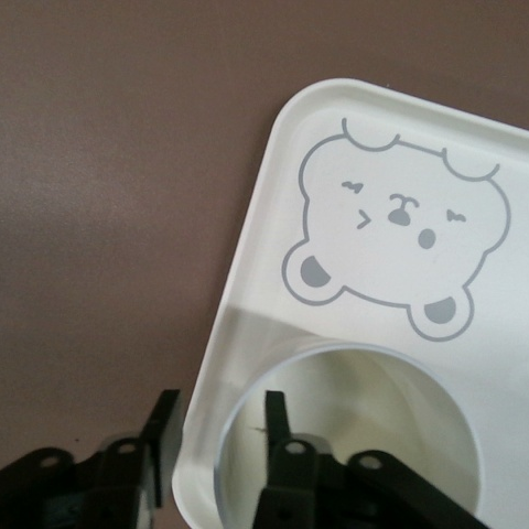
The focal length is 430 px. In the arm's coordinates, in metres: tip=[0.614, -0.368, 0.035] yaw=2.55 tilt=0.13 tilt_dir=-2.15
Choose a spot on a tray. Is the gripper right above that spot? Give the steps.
Tray: at (510, 200)
Going straight down, the gripper lands at: (221, 430)
Gap right in the image ≈ 0.137 m
Gap up in the image ≈ 0.093 m
Image right, in the arm's axes = (cos(yaw), sin(yaw)) = (cos(2.55), sin(2.55)) = (-0.830, 0.558)
Image up, in the arm's axes = (-sin(yaw), cos(yaw)) = (-0.558, -0.830)
Move = gap right × image right + gap up × image up = 0.137 × (-0.830, 0.558) + 0.093 × (-0.558, -0.830) = (-0.166, -0.001) m
Goal = tip + move = (0.614, -0.368) + (-0.166, -0.001) = (0.448, -0.369) m
Length of the move = √((-0.166)² + (-0.001)²) = 0.166 m
Lined up (within 0.02 m)? 0.166 ≥ 0.02, so no
